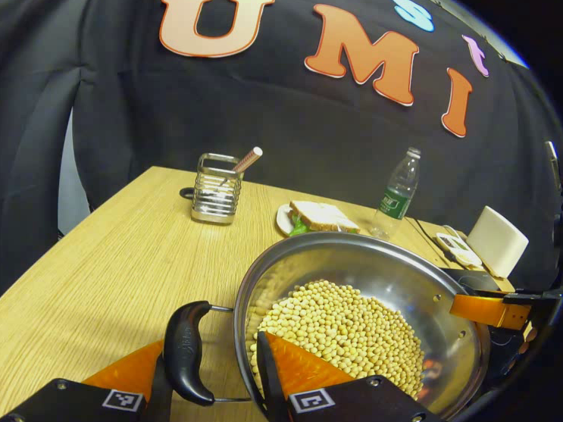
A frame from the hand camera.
(1) Pixel (62,292) further away than the steel pot @ (373,267)? True or false?
Solution: False.
(2) the depth at pixel (159,97), in inches? A rough figure will do.
Solution: 22 in.
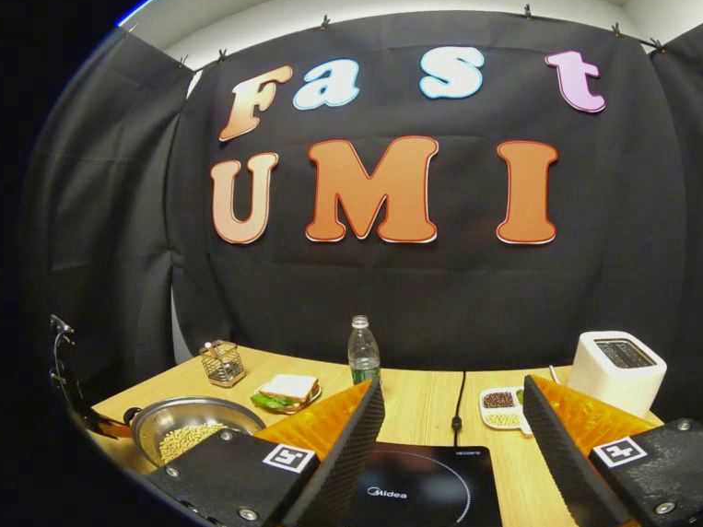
(3) Pixel (505,421) further away than pixel (592,348)? True or false?
Solution: True.
(4) the depth at pixel (437,427), in inches? A rough figure will do.
Solution: 18 in.
